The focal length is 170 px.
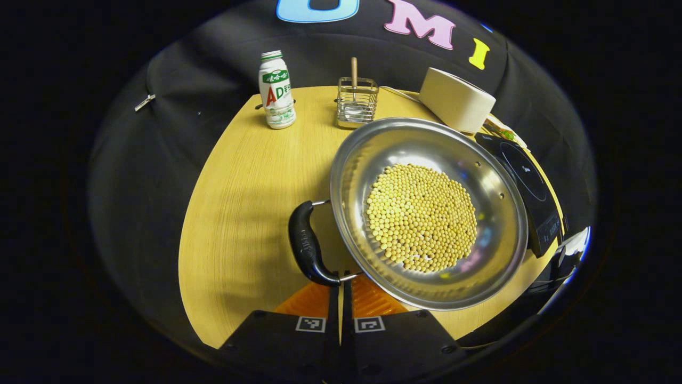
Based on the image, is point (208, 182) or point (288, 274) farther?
point (208, 182)

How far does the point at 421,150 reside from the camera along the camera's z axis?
253 mm

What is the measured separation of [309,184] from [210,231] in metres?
0.17

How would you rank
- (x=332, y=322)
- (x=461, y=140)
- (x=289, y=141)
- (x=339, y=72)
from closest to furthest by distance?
(x=332, y=322), (x=461, y=140), (x=289, y=141), (x=339, y=72)

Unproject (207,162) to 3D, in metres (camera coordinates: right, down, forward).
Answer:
(-0.259, -0.073, 0.253)

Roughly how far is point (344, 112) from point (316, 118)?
8.0 centimetres

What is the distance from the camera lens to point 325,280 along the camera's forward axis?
0.342 ft

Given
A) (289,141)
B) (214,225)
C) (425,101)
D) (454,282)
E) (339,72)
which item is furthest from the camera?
(339,72)

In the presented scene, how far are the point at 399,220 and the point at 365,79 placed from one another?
1.121 ft

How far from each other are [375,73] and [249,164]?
61.6 centimetres

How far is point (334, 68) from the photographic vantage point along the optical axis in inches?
18.25

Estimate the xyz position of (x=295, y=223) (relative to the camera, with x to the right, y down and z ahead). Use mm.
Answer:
(-34, 24, 125)

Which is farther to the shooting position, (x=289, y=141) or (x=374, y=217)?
(x=289, y=141)

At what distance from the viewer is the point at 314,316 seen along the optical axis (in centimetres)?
7.3

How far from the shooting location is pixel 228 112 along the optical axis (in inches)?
18.83

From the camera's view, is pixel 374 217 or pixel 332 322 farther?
pixel 374 217

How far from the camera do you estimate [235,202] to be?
212 mm

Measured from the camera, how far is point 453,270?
160mm

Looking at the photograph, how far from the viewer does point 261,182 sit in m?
0.24

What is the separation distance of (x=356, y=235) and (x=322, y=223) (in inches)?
1.96

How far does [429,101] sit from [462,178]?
34.0 centimetres

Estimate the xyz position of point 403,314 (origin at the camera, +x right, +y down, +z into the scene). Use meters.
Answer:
(0.033, 0.072, 0.064)

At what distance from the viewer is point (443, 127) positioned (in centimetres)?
22.5
